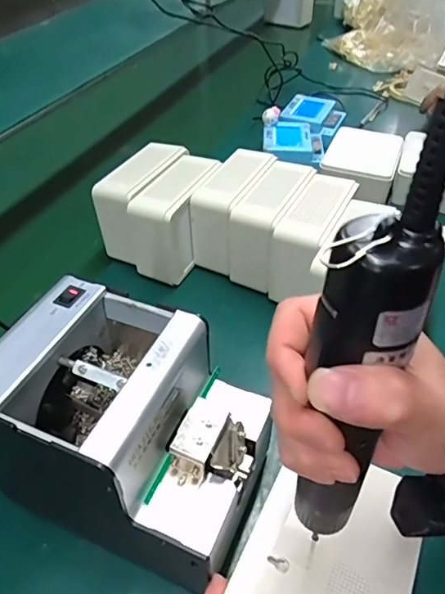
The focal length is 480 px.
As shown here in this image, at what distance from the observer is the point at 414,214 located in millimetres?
160

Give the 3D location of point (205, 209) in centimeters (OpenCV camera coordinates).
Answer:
(-1.9, -9.6, 53.1)

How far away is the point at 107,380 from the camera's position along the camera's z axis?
317 mm

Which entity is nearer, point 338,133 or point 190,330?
point 190,330

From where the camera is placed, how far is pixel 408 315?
16.8cm

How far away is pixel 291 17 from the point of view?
1.415 metres

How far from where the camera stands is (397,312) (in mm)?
165

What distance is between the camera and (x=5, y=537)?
1.200 feet

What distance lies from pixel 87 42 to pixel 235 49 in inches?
18.20

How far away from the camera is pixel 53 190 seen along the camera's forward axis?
1343mm

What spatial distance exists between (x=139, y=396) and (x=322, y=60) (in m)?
1.183

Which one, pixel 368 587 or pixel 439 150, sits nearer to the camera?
pixel 439 150

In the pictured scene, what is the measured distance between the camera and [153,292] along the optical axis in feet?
1.880

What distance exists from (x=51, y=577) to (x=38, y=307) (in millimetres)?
198

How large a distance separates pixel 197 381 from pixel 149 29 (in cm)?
145.3

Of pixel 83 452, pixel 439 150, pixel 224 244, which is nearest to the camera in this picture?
pixel 439 150

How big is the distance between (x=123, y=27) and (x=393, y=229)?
1596 mm

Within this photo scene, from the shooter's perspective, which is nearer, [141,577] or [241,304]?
[141,577]

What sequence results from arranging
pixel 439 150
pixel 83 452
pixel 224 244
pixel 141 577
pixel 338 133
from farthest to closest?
pixel 338 133, pixel 224 244, pixel 141 577, pixel 83 452, pixel 439 150

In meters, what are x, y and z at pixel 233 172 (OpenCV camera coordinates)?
(0.013, -0.145, 0.561)

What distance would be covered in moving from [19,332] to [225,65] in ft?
4.995

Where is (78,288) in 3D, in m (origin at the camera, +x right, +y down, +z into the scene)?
(-0.108, -0.006, 0.356)

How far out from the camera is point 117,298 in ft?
1.172
